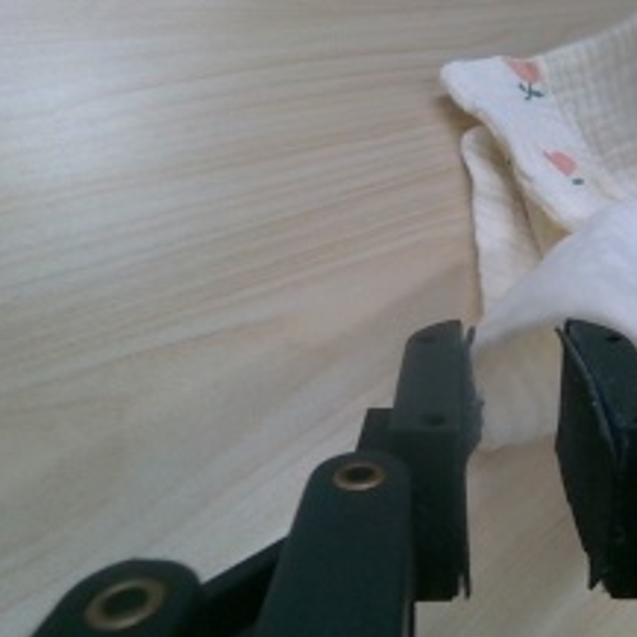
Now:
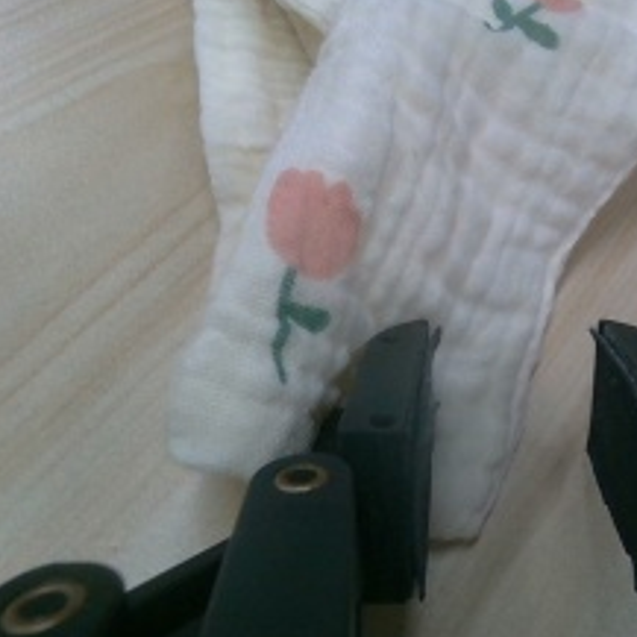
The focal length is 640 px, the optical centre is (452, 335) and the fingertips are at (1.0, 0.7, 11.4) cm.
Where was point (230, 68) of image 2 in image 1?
[495, 230]
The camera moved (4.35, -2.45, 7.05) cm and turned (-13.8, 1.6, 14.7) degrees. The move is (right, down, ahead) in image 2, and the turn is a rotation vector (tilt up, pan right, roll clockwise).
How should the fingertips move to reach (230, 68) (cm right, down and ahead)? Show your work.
In image 1: (495, 230)
Lens distortion: small
Corrected for the turn = (495, 230) rotated by (13.8, -1.6, -14.7) degrees = (429, 58)
Parallax in x = 429 − 230 = 199 px
Pixels from centre = 429 − 452 = -23 px
Depth = (focal length × move right − pixels from centre × move ahead) ÷ parallax = (640 × 4.35 − (-23) × 7.05) ÷ 199 = (2784 − (-162.15)) ÷ 199 = 2946.15 ÷ 199 = 14.8 cm
Right of the camera = (x − centre x) × depth ÷ focal length = (230 − 452) × 14.8 ÷ 640 = -5.1 cm
Down from the camera = (y − centre y) × depth ÷ focal length = (68 − 335) × 14.8 ÷ 640 = -6.2 cm
From the fingertips = (right, down, depth) − fingertips = (-5.1, -6.2, 14.8) − (1.0, 0.7, 11.4) = (-6.1, -6.9, 3.4) cm
Between the fingers? no
